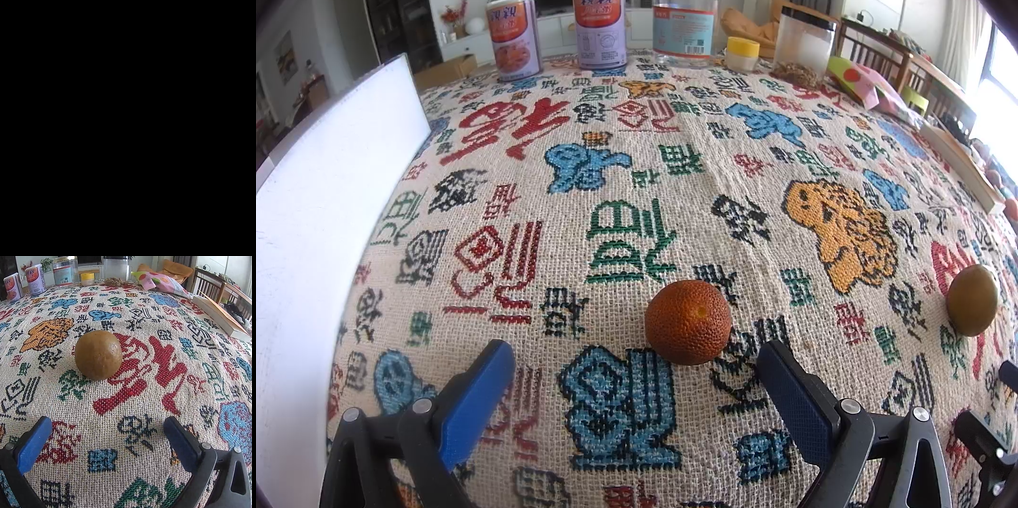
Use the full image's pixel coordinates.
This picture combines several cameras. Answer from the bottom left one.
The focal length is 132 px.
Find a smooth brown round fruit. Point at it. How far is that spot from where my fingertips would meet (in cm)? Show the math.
Where the fingertips would meet: pixel (108, 415), depth ≈ 12.9 cm
Smooth brown round fruit: pixel (98, 355), depth ≈ 11.1 cm
Ahead = object depth - fingertip depth = 11.1 - 12.9 = -1.8 cm
Right of the fingertips ≈ -0.8 cm
Down from the fingertips ≈ -5.7 cm
Distance = √(ahead² + right² + down²) = √((-1.8)² + (-0.8)² + (-5.7)²) = 6.0 cm
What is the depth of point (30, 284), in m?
0.314
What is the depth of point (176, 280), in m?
1.139
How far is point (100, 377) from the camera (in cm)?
12.5
